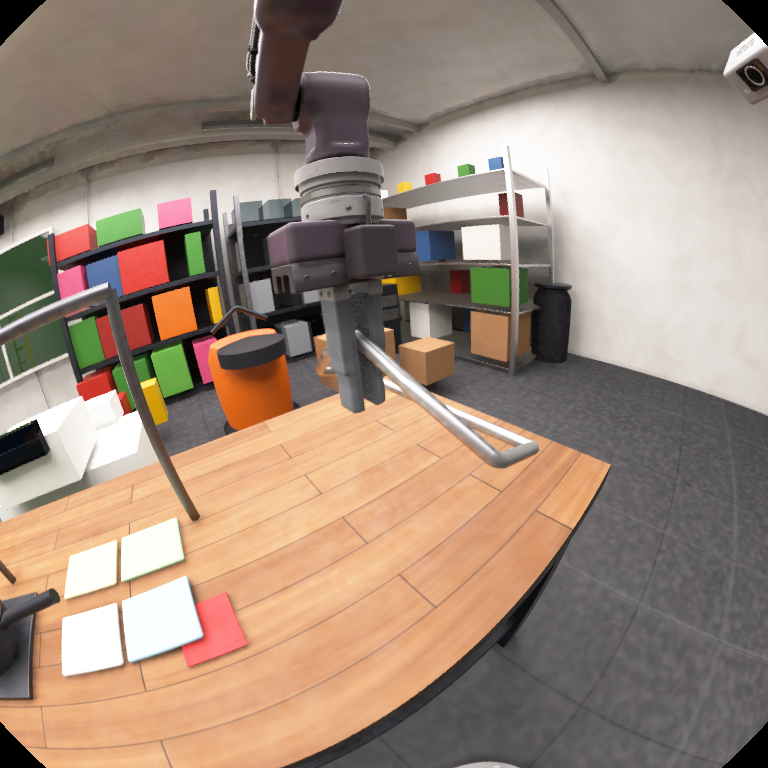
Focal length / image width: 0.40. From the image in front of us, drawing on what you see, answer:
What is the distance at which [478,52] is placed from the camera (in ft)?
5.519

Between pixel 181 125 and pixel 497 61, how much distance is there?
377.3 centimetres

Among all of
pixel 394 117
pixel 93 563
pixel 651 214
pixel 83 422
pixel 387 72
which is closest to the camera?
pixel 93 563

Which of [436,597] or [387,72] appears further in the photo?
[387,72]

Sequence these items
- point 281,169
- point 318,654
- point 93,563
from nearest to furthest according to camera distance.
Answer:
point 318,654, point 93,563, point 281,169

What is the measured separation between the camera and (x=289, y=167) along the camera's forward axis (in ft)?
12.943

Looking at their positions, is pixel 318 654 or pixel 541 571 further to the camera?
pixel 541 571

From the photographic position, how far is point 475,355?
10.815 feet

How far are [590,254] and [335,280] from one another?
3.656 metres

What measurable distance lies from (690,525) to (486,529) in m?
1.576

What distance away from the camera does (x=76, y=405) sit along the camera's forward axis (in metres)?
0.882

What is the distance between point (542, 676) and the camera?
0.579 meters

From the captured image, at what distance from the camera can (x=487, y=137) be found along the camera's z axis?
3001mm

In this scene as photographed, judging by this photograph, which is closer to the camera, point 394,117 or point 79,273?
point 79,273

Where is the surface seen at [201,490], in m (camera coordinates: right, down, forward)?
(-0.363, 0.212, 0.514)

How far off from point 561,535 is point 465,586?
0.538ft

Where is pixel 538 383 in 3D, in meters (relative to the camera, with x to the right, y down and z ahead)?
(1.432, -0.005, 2.614)

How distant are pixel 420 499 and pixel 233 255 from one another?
4381mm

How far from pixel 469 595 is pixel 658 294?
350.4 centimetres

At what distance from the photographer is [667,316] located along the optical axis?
2.165 metres

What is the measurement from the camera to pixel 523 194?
9.913ft

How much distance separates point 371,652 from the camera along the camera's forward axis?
9.69 inches

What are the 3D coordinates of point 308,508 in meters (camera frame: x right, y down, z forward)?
(-0.125, 0.207, 0.473)
